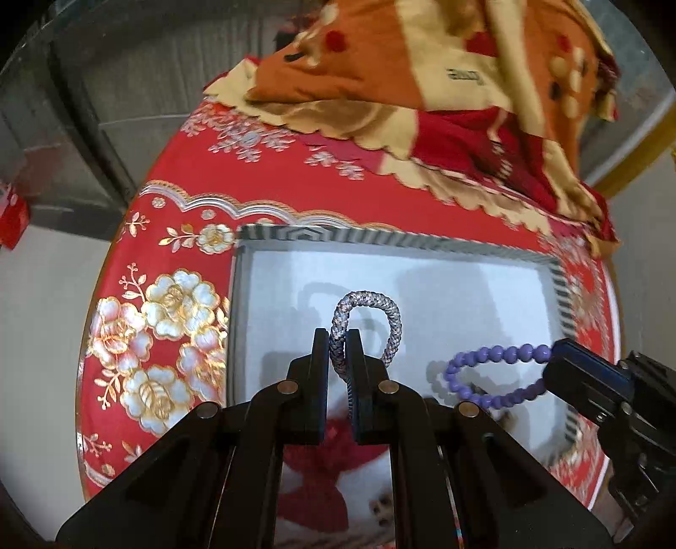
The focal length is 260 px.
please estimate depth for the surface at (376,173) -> 9.6 inches
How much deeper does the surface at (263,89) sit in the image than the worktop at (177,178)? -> 1.5 inches
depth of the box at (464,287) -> 8.4 inches
